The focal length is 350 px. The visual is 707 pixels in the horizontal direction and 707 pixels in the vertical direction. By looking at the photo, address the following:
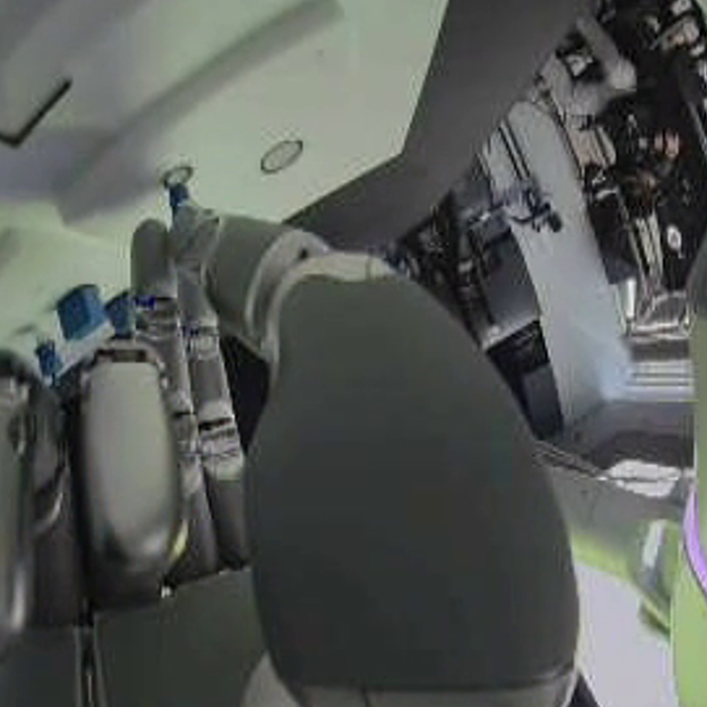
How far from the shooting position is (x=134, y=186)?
0.108m

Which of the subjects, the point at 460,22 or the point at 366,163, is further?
the point at 366,163

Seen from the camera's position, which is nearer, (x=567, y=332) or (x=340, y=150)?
(x=340, y=150)

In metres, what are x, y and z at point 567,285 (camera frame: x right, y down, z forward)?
(1.729, -0.425, 2.605)

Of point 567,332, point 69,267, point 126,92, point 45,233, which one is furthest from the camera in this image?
point 567,332

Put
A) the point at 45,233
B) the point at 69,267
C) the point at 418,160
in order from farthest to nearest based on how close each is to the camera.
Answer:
the point at 418,160 > the point at 69,267 > the point at 45,233

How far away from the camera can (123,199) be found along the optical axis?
0.361 ft

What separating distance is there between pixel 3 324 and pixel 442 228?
0.684 meters

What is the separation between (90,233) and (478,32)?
0.200 metres

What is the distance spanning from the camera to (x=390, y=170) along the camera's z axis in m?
0.288

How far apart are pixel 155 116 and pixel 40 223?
0.054 m

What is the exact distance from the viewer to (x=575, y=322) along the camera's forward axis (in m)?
2.652

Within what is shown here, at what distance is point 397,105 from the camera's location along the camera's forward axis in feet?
0.586

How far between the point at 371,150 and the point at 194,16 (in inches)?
6.41

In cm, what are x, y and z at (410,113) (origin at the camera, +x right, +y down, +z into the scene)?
(3.9, -11.6, 19.9)

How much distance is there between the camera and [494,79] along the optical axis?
0.215 metres

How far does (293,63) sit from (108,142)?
64 millimetres

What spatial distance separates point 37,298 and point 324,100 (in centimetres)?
15.4

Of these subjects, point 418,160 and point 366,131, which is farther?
point 418,160

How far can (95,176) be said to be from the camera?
3.53 inches

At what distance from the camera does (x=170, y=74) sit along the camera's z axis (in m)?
0.078

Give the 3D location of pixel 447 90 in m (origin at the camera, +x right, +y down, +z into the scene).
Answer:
(0.064, -0.130, 0.198)

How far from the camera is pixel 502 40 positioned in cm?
16.7
